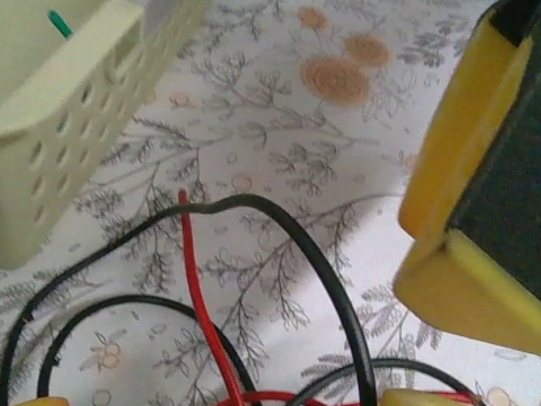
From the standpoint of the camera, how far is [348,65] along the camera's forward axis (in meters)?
0.30

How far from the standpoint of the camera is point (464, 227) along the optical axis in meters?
0.09

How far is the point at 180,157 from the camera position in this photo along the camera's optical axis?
225mm

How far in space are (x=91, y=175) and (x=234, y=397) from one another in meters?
0.10

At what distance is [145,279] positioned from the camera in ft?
0.61

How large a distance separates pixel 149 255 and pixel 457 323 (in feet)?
0.38

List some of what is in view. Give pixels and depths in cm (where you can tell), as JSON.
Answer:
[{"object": "thin black wire", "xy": [360, 350]}, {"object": "pale yellow perforated plastic basket", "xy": [54, 164], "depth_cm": 15.7}, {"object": "thin red wire", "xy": [204, 313]}]

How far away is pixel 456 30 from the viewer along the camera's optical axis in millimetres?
355

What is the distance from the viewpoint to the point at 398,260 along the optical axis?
0.23 m

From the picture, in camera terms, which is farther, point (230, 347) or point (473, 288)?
point (230, 347)

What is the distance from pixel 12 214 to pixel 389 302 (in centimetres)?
14.5

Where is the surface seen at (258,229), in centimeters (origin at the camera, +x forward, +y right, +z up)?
(21.4, -0.6, -1.1)

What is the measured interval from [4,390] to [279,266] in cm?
10.9

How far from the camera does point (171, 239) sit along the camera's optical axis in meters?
0.20

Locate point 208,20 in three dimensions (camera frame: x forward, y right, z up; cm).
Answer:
(29.0, -3.5, 10.2)

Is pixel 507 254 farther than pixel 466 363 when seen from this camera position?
No

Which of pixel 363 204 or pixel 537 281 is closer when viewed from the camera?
pixel 537 281

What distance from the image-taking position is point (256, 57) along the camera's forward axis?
28.2 cm
